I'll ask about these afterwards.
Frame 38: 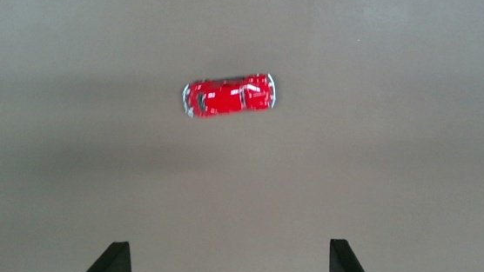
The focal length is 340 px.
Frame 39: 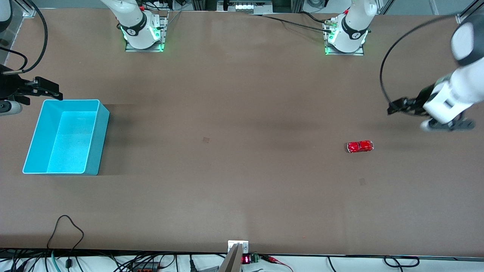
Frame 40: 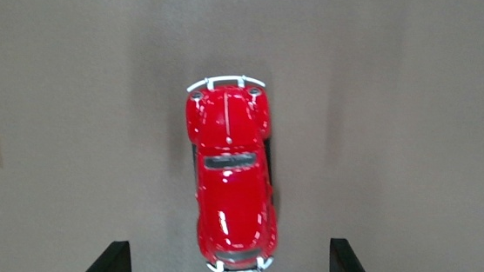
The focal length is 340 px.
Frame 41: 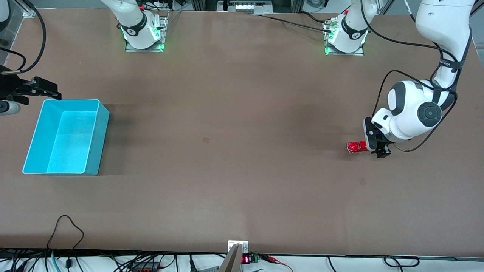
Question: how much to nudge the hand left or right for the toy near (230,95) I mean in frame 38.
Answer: 1.9 centimeters to the left.

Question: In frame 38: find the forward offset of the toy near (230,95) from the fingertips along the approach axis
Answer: Approx. 26.3 centimeters.

